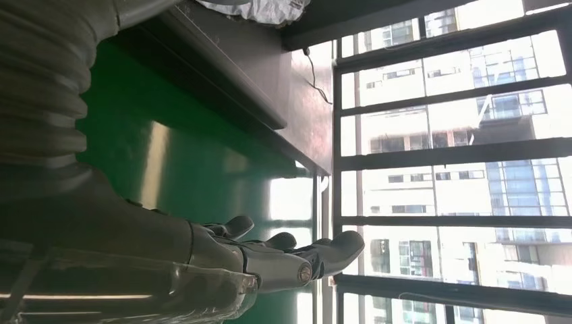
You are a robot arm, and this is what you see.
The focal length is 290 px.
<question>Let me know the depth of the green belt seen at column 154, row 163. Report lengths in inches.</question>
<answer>I'd say 13.0 in.</answer>
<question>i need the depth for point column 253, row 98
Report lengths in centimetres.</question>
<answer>About 40.0 cm from the camera.</answer>
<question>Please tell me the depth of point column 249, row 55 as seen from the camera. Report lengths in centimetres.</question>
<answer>It's roughly 39.0 cm from the lens.</answer>
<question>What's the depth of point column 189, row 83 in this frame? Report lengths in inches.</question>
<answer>Looks like 14.7 in.</answer>
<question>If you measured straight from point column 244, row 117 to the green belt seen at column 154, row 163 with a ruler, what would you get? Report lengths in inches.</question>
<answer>Approximately 6.5 in.</answer>
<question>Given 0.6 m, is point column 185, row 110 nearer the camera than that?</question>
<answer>Yes.</answer>
